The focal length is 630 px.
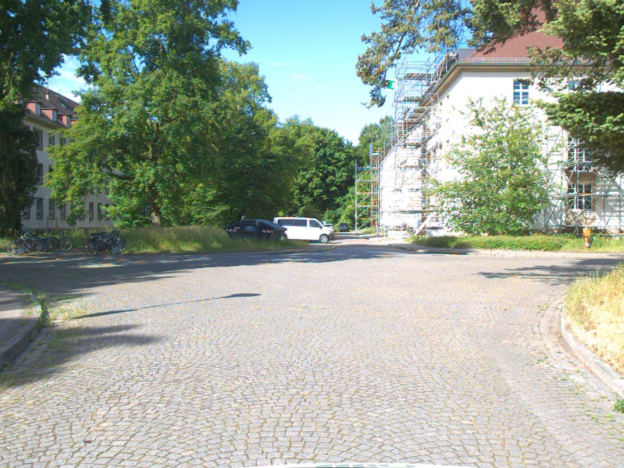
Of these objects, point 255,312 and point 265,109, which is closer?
point 255,312

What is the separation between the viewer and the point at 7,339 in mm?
8260

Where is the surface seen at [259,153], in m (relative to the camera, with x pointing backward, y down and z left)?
(-72.75, -8.88, 6.02)

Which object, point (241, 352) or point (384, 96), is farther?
point (384, 96)

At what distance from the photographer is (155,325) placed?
31.0 feet

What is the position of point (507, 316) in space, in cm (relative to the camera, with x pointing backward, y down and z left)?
(-1018, 128, -319)

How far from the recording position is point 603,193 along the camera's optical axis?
43.8 m

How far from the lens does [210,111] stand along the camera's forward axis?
169ft

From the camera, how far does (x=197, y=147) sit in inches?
2175

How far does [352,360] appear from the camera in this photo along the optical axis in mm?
6960

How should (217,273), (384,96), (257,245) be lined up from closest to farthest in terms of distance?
(384,96) → (217,273) → (257,245)

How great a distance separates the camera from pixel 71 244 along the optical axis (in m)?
39.1

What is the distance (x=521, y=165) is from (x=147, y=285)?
1066 inches

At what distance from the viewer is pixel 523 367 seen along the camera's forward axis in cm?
668

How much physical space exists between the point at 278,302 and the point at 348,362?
5061 mm

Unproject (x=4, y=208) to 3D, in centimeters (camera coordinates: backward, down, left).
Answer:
(-3662, -139, 1755)

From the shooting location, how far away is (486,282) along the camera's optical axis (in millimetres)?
15824

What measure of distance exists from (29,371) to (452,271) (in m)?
13.7

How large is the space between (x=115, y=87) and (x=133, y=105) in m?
3.21

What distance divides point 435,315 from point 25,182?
34082 mm

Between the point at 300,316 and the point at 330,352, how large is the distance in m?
2.71

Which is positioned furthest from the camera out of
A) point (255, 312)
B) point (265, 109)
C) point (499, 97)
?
point (265, 109)

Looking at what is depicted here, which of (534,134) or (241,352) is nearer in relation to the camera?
(241,352)
